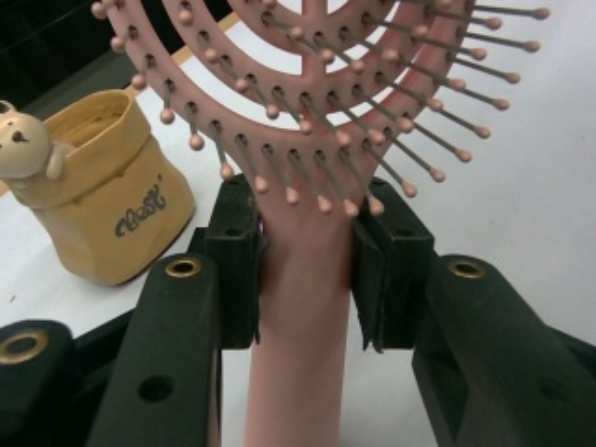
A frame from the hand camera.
The z-distance from the camera to the point at 408,362 is 15.2 centimetres.
As far as I can tell, the point at 591,285 is 15.4 centimetres from the camera.
Straight-line distance, the point at 447,365 to the point at 406,298: 1.4 centimetres.
Straight-line distance, the point at 82,53 to the point at 345,107: 182.5 centimetres.
Looking through the camera, the point at 406,298 is about 8.4 centimetres away.
